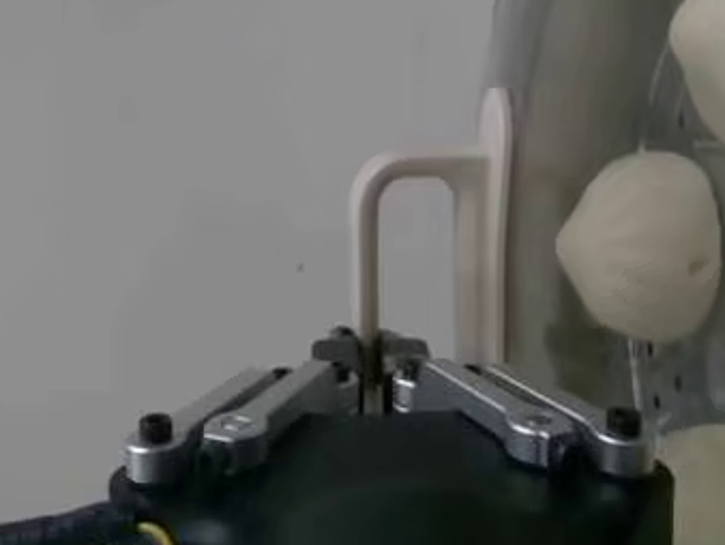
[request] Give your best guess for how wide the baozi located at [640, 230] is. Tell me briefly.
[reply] Approximately 61 mm.
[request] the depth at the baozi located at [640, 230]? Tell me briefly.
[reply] It's about 258 mm away.
